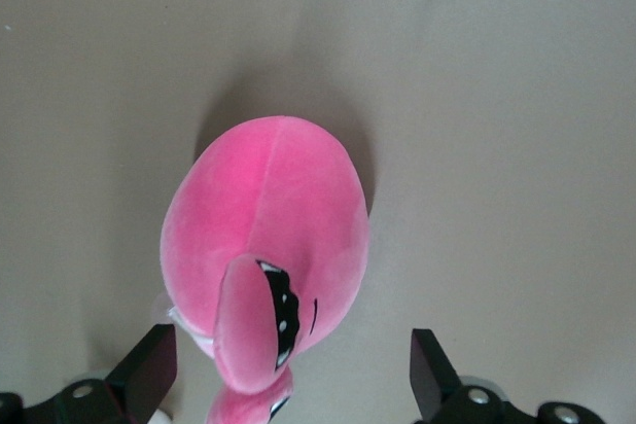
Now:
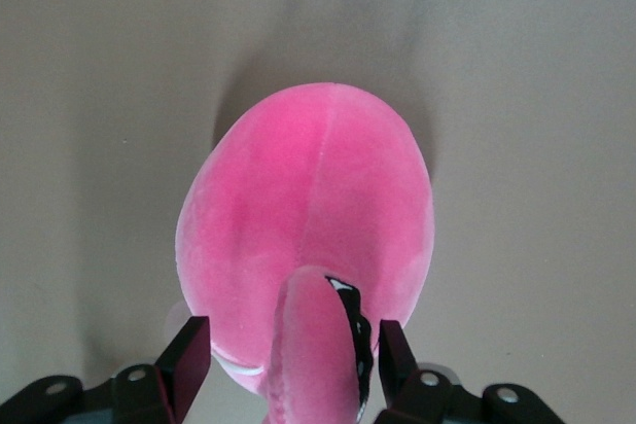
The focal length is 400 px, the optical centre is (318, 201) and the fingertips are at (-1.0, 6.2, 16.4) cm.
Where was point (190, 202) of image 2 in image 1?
[170, 212]
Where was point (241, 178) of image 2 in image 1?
[206, 193]
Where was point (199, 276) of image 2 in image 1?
[175, 269]
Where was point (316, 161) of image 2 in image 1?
[262, 178]
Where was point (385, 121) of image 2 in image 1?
[320, 146]
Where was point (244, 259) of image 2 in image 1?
[207, 254]
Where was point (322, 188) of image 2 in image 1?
[266, 199]
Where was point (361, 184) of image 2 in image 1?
[297, 195]
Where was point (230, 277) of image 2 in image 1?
[197, 268]
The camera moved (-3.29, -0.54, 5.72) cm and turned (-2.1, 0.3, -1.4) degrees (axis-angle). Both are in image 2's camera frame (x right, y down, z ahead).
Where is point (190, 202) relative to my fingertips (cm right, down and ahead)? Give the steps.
Same point in image 1: (170, 212)
Lens distortion: small, but the parallax is too slight for a reliable depth
Depth ~ 20.5 cm
Right of the camera = (x - centre x) * depth / focal length = (190 - 318) * 20.5 / 400 = -6.6 cm
Down from the camera = (y - centre y) * depth / focal length = (202 - 201) * 20.5 / 400 = 0.1 cm
From the fingertips = (right, down, depth) - fingertips = (-6.6, 0.1, 20.5) - (-1.0, 6.2, 16.4) = (-5.6, -6.1, 4.1) cm
Between the fingers? no
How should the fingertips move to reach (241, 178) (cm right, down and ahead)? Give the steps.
Same point in image 1: (206, 193)
Lens distortion: small
Corrected for the turn = (206, 193) rotated by (2.1, -0.3, 1.4) degrees = (204, 176)
Disparity in x = 204 - 241 = -37 px
Pixels from centre = 204 - 318 = -114 px
Depth = (focal length * move right - pixels from centre * move ahead) / disparity = (400 * (-3.29) - (-114) * 5.72) / (-37) = (-1316 - (-652.08)) / (-37) = -663.92 / (-37) = 17.9 cm
Right of the camera = (x - centre x) * depth / focal length = (241 - 318) * 17.9 / 400 = -3.4 cm
Down from the camera = (y - centre y) * depth / focal length = (178 - 201) * 17.9 / 400 = -1.0 cm
From the fingertips = (right, down, depth) - fingertips = (-3.4, -1.0, 17.9) - (-1.0, 6.2, 16.4) = (-2.4, -7.2, 1.5) cm
Between the fingers? no
